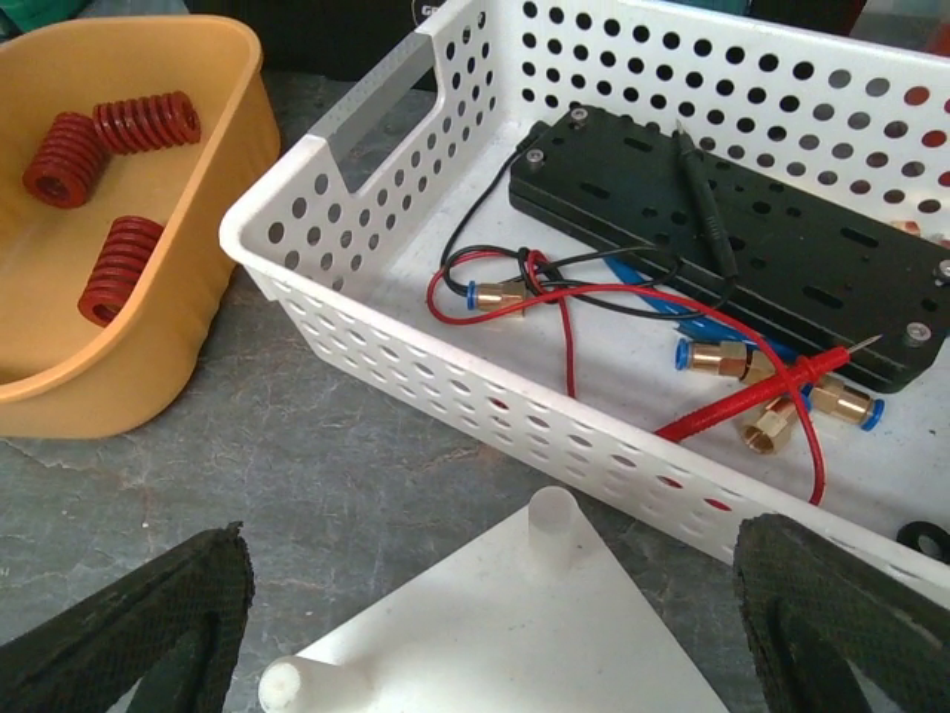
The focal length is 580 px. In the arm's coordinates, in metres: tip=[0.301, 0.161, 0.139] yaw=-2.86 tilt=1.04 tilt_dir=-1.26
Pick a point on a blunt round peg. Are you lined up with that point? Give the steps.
Blunt round peg: pixel (551, 519)
Where the gripper would land, going straight down: (496, 639)
Error right in the image ≈ 0.016 m
Error up in the image ≈ 0.023 m
Image right, in the arm's axes = (cos(yaw), sin(yaw)) = (cos(-2.86), sin(-2.86)) = (-0.961, -0.278)
Image up, in the arm's axes = (-sin(yaw), cos(yaw)) = (0.278, -0.961)
Move = error right * image right + error up * image up = 0.016 * (-0.961, -0.278) + 0.023 * (0.278, -0.961) = (-0.009, -0.027) m
New position = tip + move = (0.301, 0.161) + (-0.009, -0.027) = (0.292, 0.134) m
Distance to move = sqrt((-0.009)^2 + (-0.027)^2) = 0.028 m
Lined up (within 0.02 m)? 0.028 >= 0.02, so no
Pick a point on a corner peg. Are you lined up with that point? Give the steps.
Corner peg: pixel (282, 682)
Where the gripper would land, going straight down: (496, 639)
Error right in the image ≈ -0.050 m
Error up in the image ≈ -0.017 m
Image right, in the arm's axes = (cos(yaw), sin(yaw)) = (cos(-2.86), sin(-2.86)) = (-0.961, -0.278)
Image up, in the arm's axes = (-sin(yaw), cos(yaw)) = (0.278, -0.961)
Move = error right * image right + error up * image up = -0.050 * (-0.961, -0.278) + (-0.017) * (0.278, -0.961) = (0.043, 0.030) m
New position = tip + move = (0.301, 0.161) + (0.043, 0.030) = (0.344, 0.191) m
Distance to move = sqrt(0.043^2 + 0.030^2) = 0.052 m
Lined up (within 0.02 m)? 0.052 >= 0.02, so no
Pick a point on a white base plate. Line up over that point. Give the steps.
White base plate: pixel (594, 660)
Where the gripper would land, going straight down: (496, 639)
Error right in the image ≈ 0.032 m
Error up in the image ≈ -0.006 m
Image right, in the arm's axes = (cos(yaw), sin(yaw)) = (cos(-2.86), sin(-2.86)) = (-0.961, -0.278)
Image up, in the arm's axes = (-sin(yaw), cos(yaw)) = (0.278, -0.961)
Move = error right * image right + error up * image up = 0.032 * (-0.961, -0.278) + (-0.006) * (0.278, -0.961) = (-0.032, -0.003) m
New position = tip + move = (0.301, 0.161) + (-0.032, -0.003) = (0.269, 0.158) m
Distance to move = sqrt((-0.032)^2 + (-0.003)^2) = 0.032 m
Lined up already (within 0.02 m)? 0.032 >= 0.02, so no
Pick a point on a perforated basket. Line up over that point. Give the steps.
Perforated basket: pixel (370, 320)
Where the gripper would land, going straight down: (496, 639)
Error right in the image ≈ -0.037 m
Error up in the image ≈ 0.081 m
Image right, in the arm's axes = (cos(yaw), sin(yaw)) = (cos(-2.86), sin(-2.86)) = (-0.961, -0.278)
Image up, in the arm's axes = (-sin(yaw), cos(yaw)) = (0.278, -0.961)
Move = error right * image right + error up * image up = -0.037 * (-0.961, -0.278) + 0.081 * (0.278, -0.961) = (0.058, -0.068) m
New position = tip + move = (0.301, 0.161) + (0.058, -0.068) = (0.359, 0.093) m
Distance to move = sqrt(0.058^2 + (-0.068)^2) = 0.089 m
Lined up already (within 0.02 m)? 0.089 >= 0.02, so no
